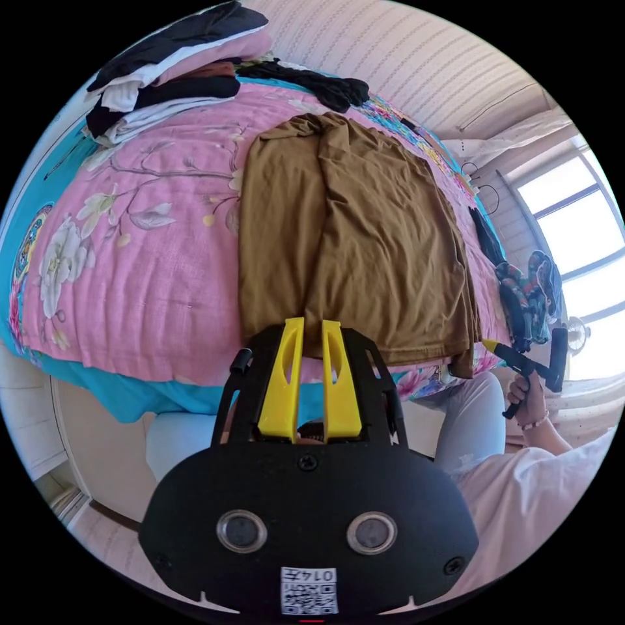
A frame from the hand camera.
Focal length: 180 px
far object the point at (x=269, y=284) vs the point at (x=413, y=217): point at (x=413, y=217)
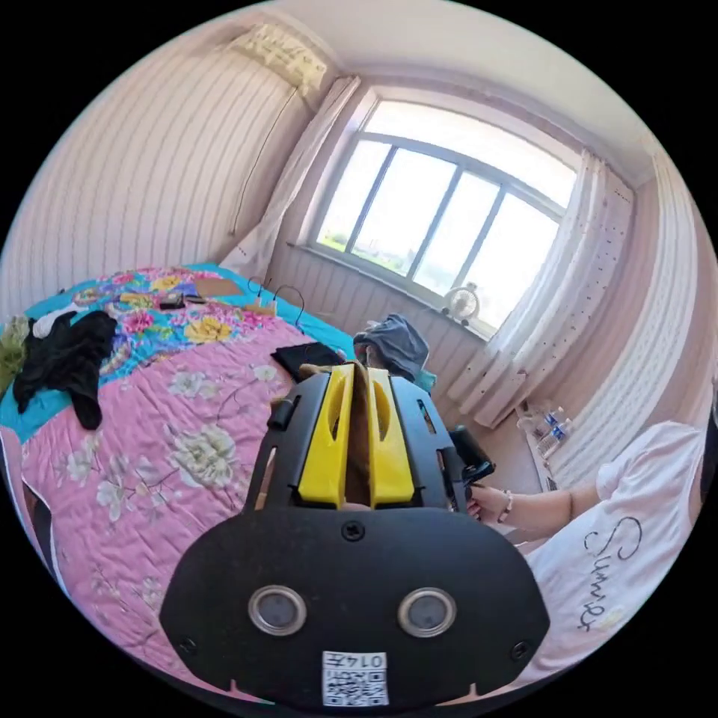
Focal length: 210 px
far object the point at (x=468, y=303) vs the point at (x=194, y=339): point at (x=468, y=303)
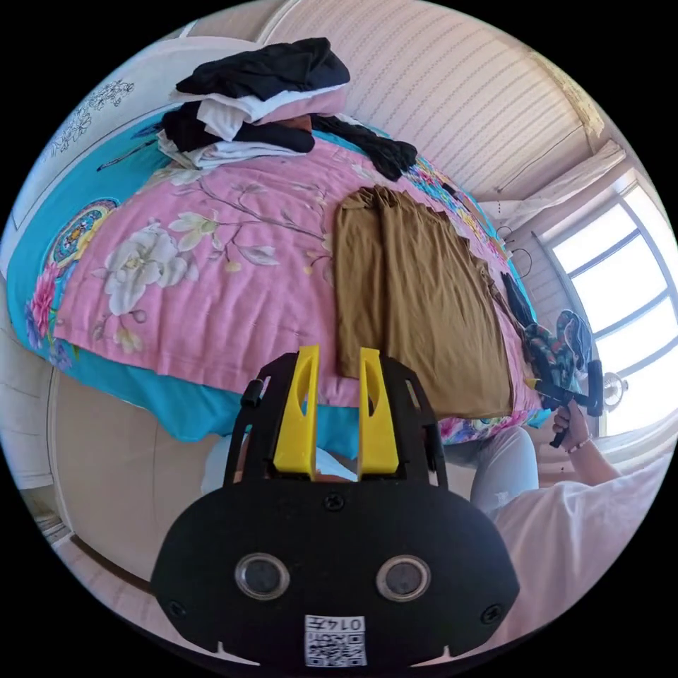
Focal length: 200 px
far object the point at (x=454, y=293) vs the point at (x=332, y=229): point at (x=454, y=293)
